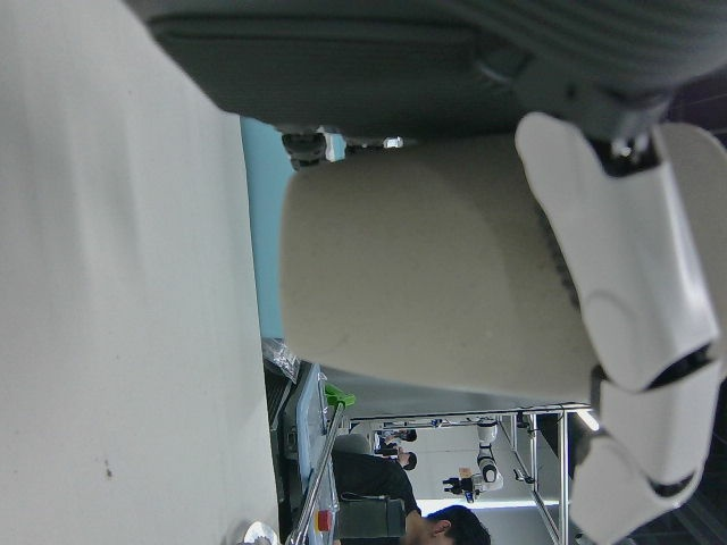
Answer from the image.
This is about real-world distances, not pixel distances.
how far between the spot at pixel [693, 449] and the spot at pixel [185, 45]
About 100 mm.
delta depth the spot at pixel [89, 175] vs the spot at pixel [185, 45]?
About 183 mm.
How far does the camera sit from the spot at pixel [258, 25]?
About 73 mm.
